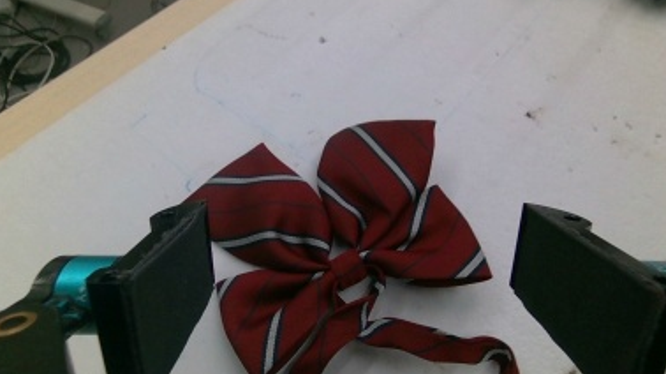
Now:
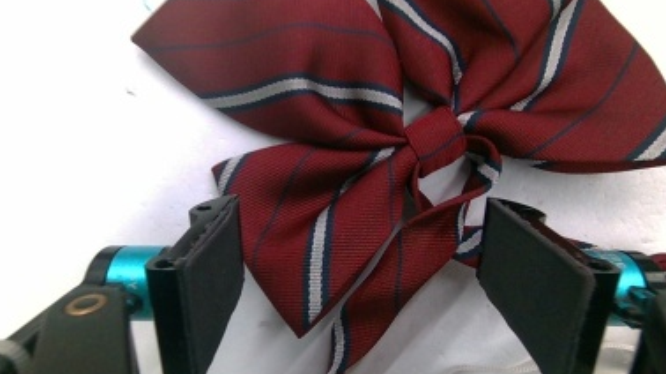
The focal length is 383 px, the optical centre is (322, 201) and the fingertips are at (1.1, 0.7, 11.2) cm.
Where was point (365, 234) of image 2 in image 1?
[302, 322]
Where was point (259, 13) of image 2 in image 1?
[251, 195]
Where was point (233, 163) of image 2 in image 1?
[229, 280]
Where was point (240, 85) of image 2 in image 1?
[238, 234]
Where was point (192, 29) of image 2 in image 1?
[214, 202]
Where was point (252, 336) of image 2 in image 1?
out of view
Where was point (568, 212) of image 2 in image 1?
[437, 313]
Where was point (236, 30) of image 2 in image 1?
[239, 203]
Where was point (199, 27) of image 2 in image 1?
[218, 201]
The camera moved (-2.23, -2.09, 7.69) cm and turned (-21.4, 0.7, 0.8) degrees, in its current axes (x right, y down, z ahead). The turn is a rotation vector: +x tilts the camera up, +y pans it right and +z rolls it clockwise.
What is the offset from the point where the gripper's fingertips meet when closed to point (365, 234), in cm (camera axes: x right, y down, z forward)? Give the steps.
Match in image 1: (302, 322)
Lens distortion: small
With the camera's turn undone = (302, 322) rotated by (21.4, -0.7, -0.8) degrees = (299, 175)
Disparity in x = 299 - 365 = -66 px
Pixels from centre = 299 - 322 = -23 px
Depth = (focal length * move right - pixels from centre * move ahead) / disparity = (383 * (-2.23) - (-23) * 7.69) / (-66) = (-854.09 - (-176.87)) / (-66) = -677.22 / (-66) = 10.3 cm
Right of the camera = (x - centre x) * depth / focal length = (365 - 322) * 10.3 / 383 = 1.2 cm
Down from the camera = (y - centre y) * depth / focal length = (234 - 201) * 10.3 / 383 = 0.9 cm
Offset = (right, down, depth) - fingertips = (1.2, 0.9, 10.3) - (1.1, 0.7, 11.2) = (0.1, 0.2, -0.9) cm
Would the fingertips close on that exact spot? yes
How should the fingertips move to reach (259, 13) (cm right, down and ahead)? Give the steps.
Match in image 1: (251, 195)
Lens distortion: small
With the camera's turn undone = (251, 195) rotated by (21.4, -0.7, -0.8) degrees = (239, 45)
Disparity in y = 45 - 13 = 32 px
Pixels from centre = 45 - 201 = -156 px
Depth = (focal length * move down - pixels from centre * move ahead) / disparity = (383 * (-2.09) - (-156) * 7.69) / 32 = (-800.47 - (-1199.64)) / 32 = 399.17 / 32 = 12.5 cm
Right of the camera = (x - centre x) * depth / focal length = (259 - 322) * 12.5 / 383 = -2.1 cm
Down from the camera = (y - centre y) * depth / focal length = (13 - 201) * 12.5 / 383 = -6.1 cm
Offset = (right, down, depth) - fingertips = (-2.1, -6.1, 12.5) - (1.1, 0.7, 11.2) = (-3.2, -6.8, 1.3) cm
Would the fingertips close on that exact spot? no
